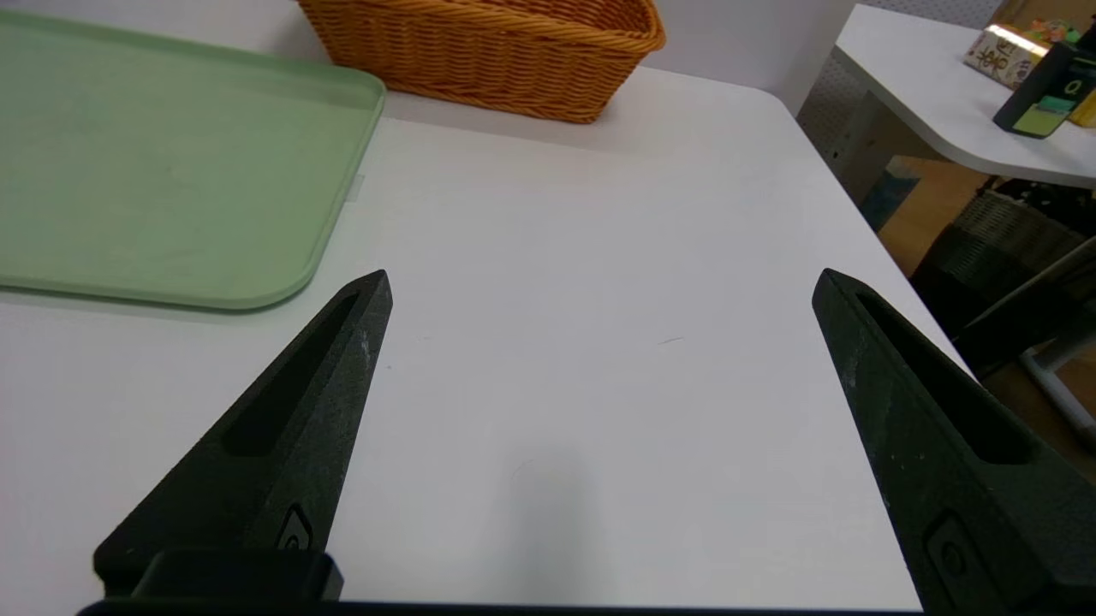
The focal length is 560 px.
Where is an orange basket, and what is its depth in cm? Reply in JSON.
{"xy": [489, 51], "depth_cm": 41.8}
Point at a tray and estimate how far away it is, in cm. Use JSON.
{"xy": [155, 162], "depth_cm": 33.6}
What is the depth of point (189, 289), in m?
0.274
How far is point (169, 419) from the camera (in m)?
0.229
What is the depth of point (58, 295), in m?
0.260
